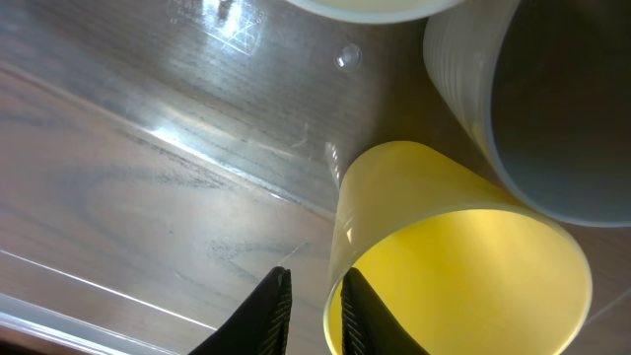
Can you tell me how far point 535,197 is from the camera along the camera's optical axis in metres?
0.077

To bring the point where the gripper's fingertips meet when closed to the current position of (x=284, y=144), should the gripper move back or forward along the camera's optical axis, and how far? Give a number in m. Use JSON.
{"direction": "forward", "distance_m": 0.070}

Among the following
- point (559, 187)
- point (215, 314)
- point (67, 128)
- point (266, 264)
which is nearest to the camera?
point (559, 187)

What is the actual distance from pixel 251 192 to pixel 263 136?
0.034 m

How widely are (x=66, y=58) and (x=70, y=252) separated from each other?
0.122 metres

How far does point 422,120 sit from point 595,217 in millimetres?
90

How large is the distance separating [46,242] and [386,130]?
0.709 feet

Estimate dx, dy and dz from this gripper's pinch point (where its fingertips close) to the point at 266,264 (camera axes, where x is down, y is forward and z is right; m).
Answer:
(0.021, 0.105, -0.029)

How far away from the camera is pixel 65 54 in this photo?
0.485 ft

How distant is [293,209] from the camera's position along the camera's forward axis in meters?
0.182

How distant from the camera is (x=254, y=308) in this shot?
0.071 metres

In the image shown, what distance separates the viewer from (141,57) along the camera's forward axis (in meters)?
0.147

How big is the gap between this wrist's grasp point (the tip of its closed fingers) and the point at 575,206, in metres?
0.073

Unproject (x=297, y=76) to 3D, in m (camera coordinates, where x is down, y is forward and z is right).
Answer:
(-0.047, 0.150, -0.007)

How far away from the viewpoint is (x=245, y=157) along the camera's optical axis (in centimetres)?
16.8

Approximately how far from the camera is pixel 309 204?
0.591 ft

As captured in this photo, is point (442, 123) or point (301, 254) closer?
point (442, 123)

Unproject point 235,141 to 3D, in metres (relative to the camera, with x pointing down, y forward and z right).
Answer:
(-0.018, 0.165, -0.040)

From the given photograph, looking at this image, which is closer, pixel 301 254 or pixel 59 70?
pixel 59 70

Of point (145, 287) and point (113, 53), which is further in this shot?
point (145, 287)

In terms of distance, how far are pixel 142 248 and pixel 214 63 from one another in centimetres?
12.4

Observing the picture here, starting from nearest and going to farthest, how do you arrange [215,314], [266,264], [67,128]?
[67,128] → [266,264] → [215,314]

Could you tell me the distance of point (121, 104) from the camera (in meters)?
0.157

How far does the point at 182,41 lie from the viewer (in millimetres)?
144

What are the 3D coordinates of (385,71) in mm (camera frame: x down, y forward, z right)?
(-48, 148, 34)

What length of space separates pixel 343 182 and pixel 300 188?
0.025 metres

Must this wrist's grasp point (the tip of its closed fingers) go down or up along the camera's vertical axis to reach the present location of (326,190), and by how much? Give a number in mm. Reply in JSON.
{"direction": "up", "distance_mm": 27}
